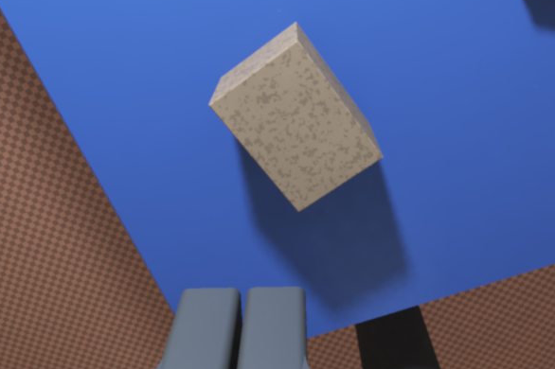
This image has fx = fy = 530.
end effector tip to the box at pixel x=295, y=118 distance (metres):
0.23
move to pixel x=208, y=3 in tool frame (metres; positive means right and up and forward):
(-0.05, +0.03, +0.30)
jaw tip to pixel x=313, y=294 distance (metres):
0.37
